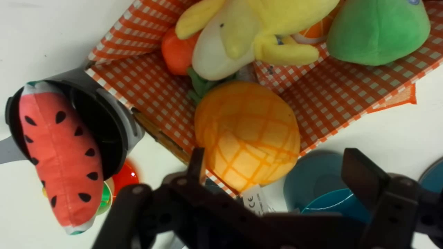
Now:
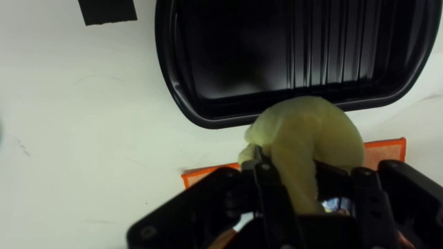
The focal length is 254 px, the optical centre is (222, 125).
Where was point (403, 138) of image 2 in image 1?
out of view
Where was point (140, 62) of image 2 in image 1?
out of view
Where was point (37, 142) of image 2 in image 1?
out of view
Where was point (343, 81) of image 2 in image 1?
out of view
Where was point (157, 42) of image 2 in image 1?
out of view
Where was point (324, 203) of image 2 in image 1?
on the gripper
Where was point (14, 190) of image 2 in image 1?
out of view
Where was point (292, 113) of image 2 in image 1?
moved
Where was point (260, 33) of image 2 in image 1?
out of view
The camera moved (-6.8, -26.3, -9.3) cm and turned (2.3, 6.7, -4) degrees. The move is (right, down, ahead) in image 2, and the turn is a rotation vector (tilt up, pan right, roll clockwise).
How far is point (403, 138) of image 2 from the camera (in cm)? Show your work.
In image 1: out of view, so can't triangulate
Depth by eye ≈ 31.0 cm
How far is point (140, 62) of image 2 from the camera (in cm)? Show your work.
In image 1: out of view, so can't triangulate
Depth by eye ≈ 26.1 cm
